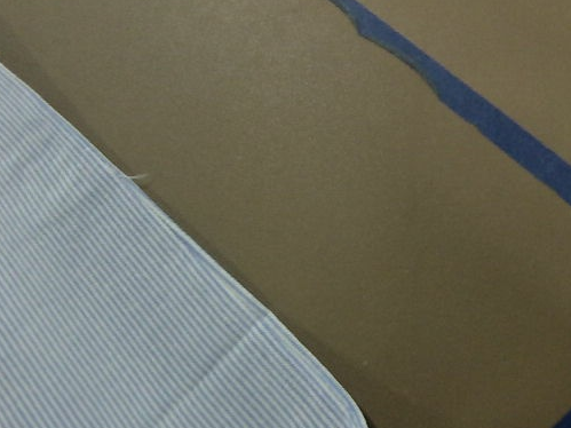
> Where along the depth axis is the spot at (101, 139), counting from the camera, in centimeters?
Maybe 22.7 centimeters.
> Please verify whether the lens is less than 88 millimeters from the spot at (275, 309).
No
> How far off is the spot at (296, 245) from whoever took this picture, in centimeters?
Roughly 18.8 centimeters.
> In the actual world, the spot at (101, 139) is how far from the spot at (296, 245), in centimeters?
That's roughly 10.0 centimeters.
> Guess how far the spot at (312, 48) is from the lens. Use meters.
That's 0.204 meters.
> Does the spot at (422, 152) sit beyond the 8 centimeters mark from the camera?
Yes
